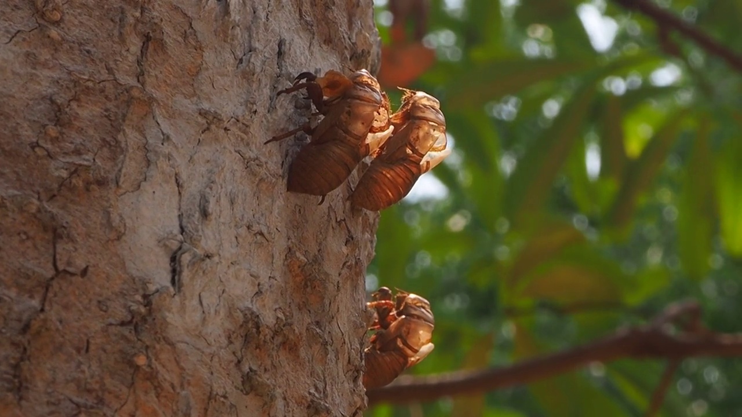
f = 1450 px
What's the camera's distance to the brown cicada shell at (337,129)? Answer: Approx. 326 millimeters
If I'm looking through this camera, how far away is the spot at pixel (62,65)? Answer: Approx. 304 millimeters
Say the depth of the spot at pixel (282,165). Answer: Approx. 327 millimeters
